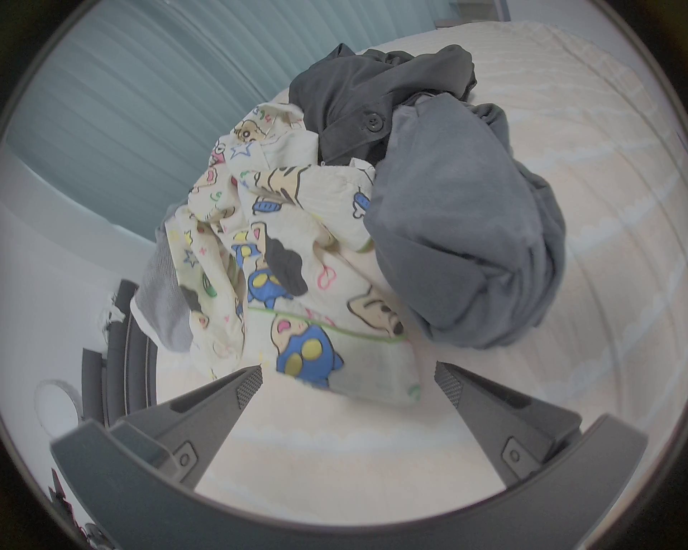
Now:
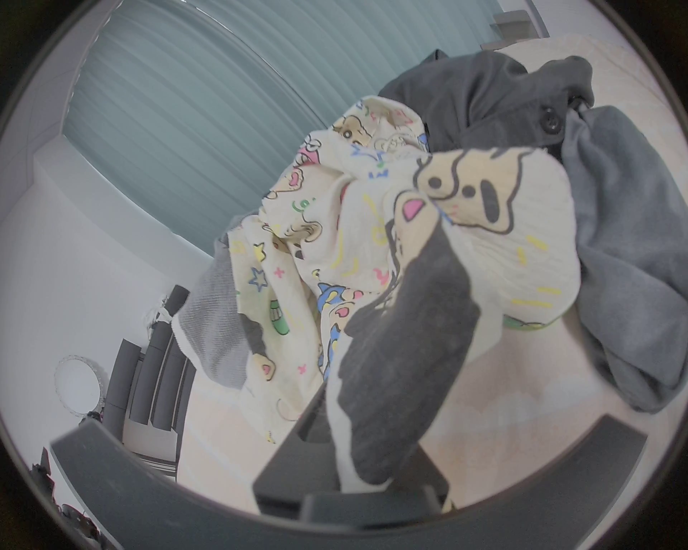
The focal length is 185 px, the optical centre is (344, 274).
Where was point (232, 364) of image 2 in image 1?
[182, 331]
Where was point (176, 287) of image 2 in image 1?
[123, 282]
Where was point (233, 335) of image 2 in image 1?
[179, 306]
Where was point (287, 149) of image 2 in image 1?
[227, 125]
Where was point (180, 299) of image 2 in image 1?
[131, 293]
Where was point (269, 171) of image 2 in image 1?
[209, 149]
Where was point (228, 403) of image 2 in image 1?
[185, 365]
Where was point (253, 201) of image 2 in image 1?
[195, 181]
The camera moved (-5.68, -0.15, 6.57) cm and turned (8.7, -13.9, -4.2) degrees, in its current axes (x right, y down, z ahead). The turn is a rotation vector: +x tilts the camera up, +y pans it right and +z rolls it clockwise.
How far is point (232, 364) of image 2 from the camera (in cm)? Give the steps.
Match in image 1: (182, 331)
Lens distortion: too large to triangulate
Depth by eye ≈ 17.2 cm
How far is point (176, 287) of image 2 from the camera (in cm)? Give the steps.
Match in image 1: (123, 282)
Lens distortion: too large to triangulate
Depth by eye ≈ 133.8 cm
